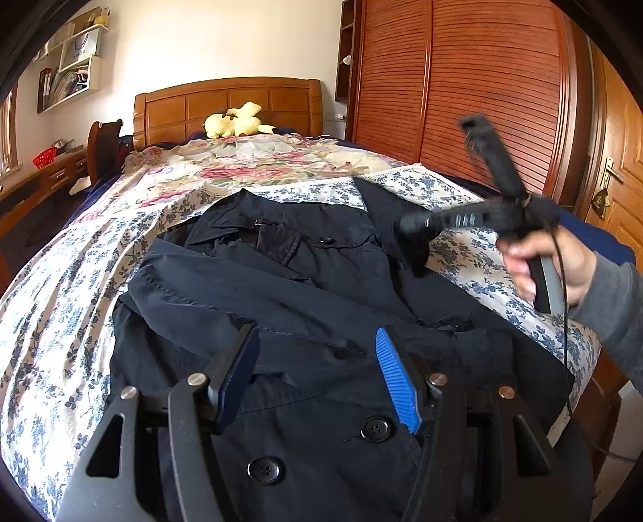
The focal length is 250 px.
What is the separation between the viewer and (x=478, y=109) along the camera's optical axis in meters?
0.68

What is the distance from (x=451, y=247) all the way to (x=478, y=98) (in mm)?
749

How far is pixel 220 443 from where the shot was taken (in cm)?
14.2

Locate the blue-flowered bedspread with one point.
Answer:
[48, 321]

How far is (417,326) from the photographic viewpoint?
24.5 centimetres

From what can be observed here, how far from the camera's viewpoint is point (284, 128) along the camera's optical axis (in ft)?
4.87

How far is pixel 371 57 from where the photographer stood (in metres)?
1.15

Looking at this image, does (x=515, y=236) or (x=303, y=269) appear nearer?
(x=515, y=236)

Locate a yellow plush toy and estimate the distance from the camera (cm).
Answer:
(237, 121), 137.4 cm

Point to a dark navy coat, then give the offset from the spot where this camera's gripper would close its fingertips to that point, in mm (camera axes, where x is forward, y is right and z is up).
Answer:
[306,305], offset (156, -16, -11)

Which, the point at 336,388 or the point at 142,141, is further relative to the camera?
the point at 142,141

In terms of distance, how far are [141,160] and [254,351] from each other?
1532 mm

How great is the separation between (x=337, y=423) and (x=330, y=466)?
3.8 centimetres

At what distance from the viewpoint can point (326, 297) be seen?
0.953ft

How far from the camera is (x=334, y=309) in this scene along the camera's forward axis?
0.922 ft

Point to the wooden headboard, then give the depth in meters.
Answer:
[225, 105], 1.404 meters

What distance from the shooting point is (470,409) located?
6.2 centimetres

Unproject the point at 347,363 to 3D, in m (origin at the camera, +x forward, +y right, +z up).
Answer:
(0.220, 0.026, -0.092)

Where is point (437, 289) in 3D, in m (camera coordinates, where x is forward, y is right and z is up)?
(0.320, 0.166, -0.031)

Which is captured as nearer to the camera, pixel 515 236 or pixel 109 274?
pixel 515 236

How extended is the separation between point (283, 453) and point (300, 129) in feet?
6.47
